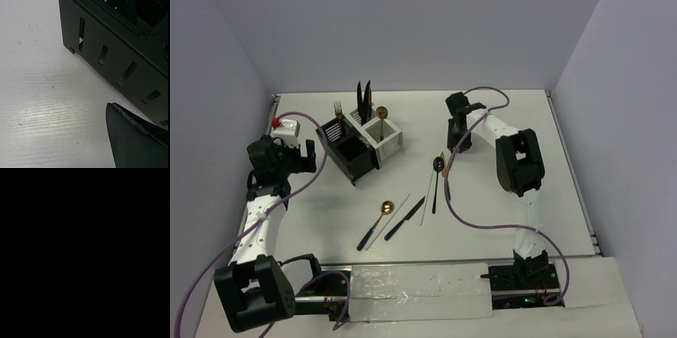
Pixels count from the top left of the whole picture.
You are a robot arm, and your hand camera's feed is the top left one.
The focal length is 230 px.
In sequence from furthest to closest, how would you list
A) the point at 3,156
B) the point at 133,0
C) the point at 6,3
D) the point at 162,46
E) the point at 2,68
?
the point at 6,3 > the point at 2,68 > the point at 3,156 > the point at 133,0 > the point at 162,46

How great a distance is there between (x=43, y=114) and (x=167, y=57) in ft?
0.575

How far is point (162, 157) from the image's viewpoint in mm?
81

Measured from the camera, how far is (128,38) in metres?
0.193

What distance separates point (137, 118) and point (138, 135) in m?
0.019

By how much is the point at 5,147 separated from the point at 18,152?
0.020 metres

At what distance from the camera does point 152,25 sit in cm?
30.8

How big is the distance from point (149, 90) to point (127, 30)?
0.065 m

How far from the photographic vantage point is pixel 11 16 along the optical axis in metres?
0.336

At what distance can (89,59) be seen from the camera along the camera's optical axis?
28.8 cm

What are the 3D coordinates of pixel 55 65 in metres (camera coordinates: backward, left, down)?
(-0.321, 0.039, -0.025)

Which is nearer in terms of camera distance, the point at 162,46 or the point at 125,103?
the point at 162,46

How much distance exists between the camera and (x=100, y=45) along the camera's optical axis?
23.0 centimetres

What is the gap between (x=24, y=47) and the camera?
32.6 cm

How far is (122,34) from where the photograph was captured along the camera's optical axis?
0.637ft

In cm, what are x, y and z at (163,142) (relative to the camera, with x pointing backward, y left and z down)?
(-8.9, -2.8, 2.1)

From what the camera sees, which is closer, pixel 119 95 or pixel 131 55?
pixel 131 55

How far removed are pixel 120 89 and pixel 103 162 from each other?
0.093 metres

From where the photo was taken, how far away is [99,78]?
12.57 inches

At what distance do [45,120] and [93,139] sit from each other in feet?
0.217

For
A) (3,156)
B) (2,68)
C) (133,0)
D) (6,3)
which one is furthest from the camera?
(6,3)

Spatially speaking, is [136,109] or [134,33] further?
[136,109]

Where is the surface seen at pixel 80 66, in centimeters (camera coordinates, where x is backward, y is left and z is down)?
(-32.2, 0.6, -2.4)
